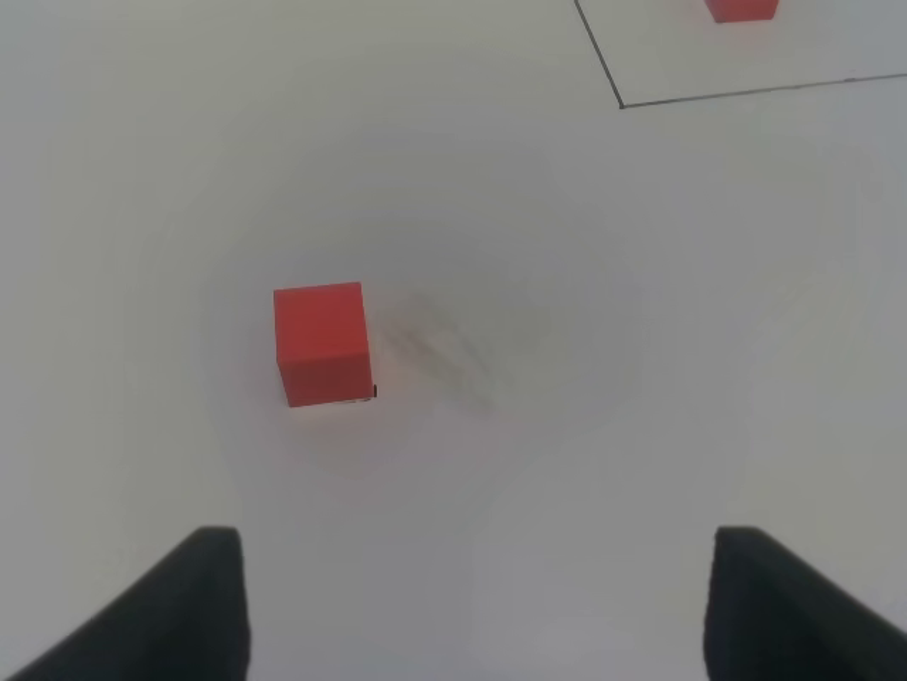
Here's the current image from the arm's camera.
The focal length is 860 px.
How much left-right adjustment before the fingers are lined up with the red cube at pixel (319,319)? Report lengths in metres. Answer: 0.065 m left
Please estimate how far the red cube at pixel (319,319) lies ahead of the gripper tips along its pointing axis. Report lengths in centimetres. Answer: 25.5 cm
